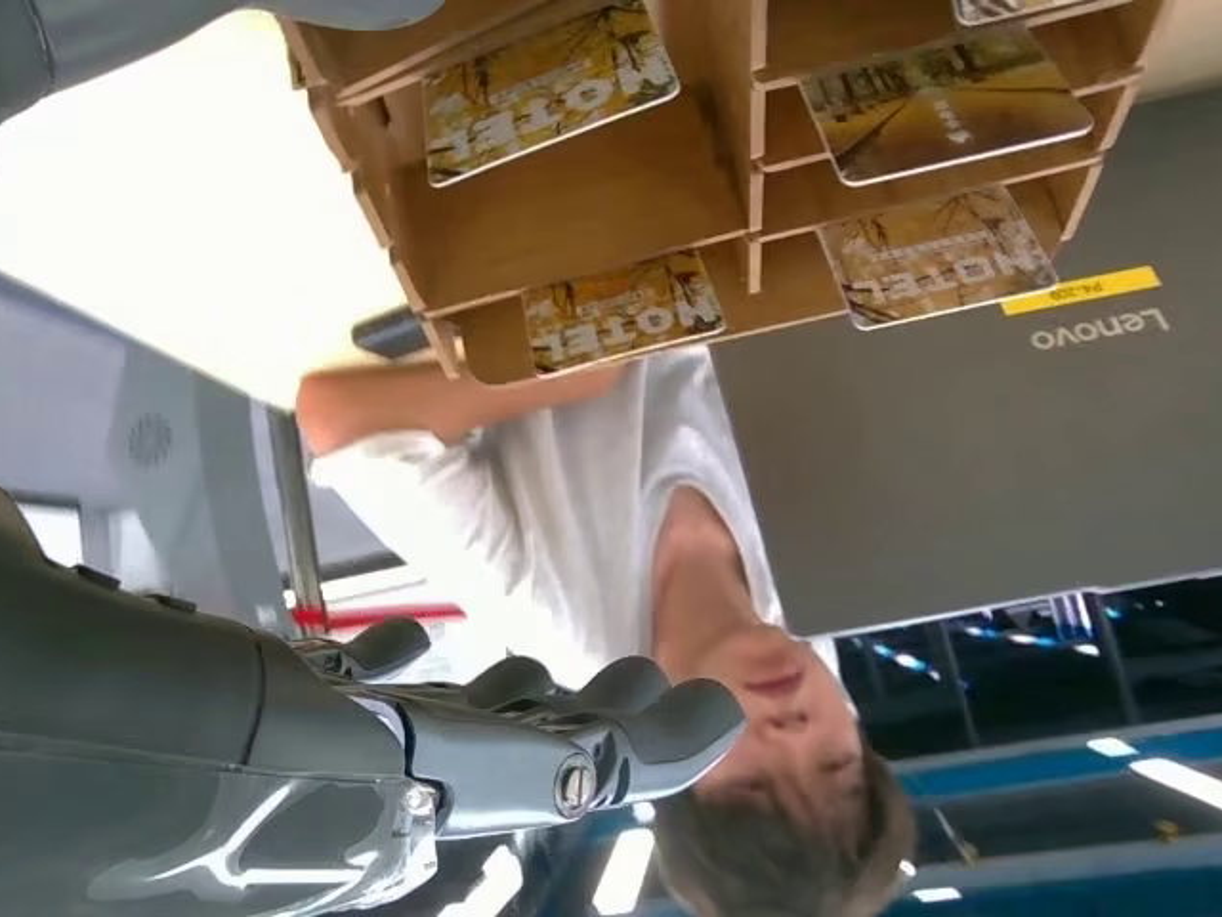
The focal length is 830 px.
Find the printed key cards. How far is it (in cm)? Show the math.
Pixel: (554, 88)
Endpoints: (423, 134), (661, 42)
Apparent size = sqrt((661 - 423)^2 + (134 - 42)^2) = 255 px
Actual size ≈ 5.1 cm
Distance = focal length * actual size / apparent size = 830 * 5.1 / 255 = 16.6 cm
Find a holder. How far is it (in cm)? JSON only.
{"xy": [610, 190], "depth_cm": 23.2}
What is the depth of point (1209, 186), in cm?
38.8
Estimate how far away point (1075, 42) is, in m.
0.20
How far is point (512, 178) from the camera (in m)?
0.24
